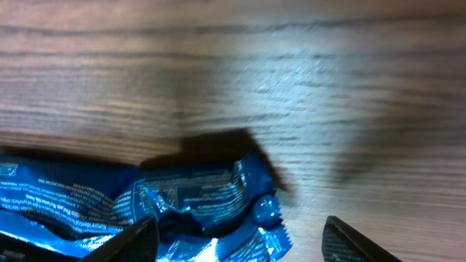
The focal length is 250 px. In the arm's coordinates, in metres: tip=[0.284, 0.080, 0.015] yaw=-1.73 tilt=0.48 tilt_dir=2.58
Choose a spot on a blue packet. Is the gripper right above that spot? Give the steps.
Blue packet: at (67, 203)
Spot straight below the gripper: (241, 217)
Error right in the picture ~ -0.082 m
Error up in the picture ~ -0.014 m, after correcting for the viewing angle (in raw pixels, the point is above the landing spot)
Picture right, in the arm's axes = (cos(yaw), sin(yaw)) = (cos(-1.73), sin(-1.73)) = (-0.159, -0.987)
Picture up, in the arm's axes = (-sin(yaw), cos(yaw)) = (0.987, -0.159)
Move = error right * picture right + error up * picture up = -0.082 * (-0.159, -0.987) + (-0.014) * (0.987, -0.159) = (-0.001, 0.083) m
Target = tip + move = (0.284, 0.080) + (-0.001, 0.083) = (0.283, 0.163) m
Length of the move = sqrt((-0.001)**2 + 0.083**2) = 0.083 m
Lined up (within 0.02 m)? 0.083 >= 0.02, so no
